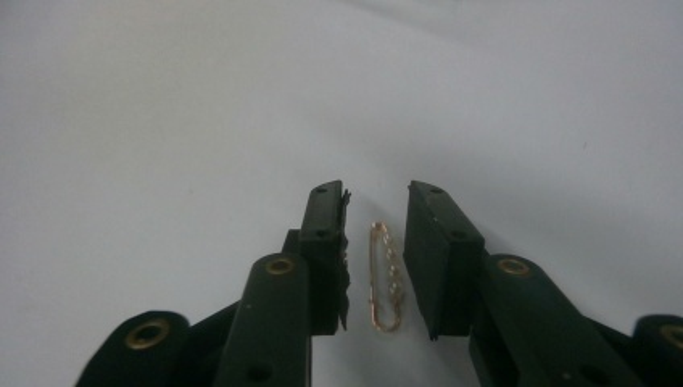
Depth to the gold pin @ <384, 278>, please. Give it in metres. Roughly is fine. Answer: Somewhere near 0.12 m.
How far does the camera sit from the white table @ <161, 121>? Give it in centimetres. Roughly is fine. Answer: 18 cm, roughly.
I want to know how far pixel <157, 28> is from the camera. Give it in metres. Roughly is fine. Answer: Pixel <157, 28> sits about 0.22 m away.
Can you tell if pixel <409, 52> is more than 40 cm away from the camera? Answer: No.
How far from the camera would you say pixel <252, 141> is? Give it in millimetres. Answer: It's 163 mm away.
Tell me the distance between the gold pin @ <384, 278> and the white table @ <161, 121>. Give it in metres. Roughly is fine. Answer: That's roughly 0.14 m.
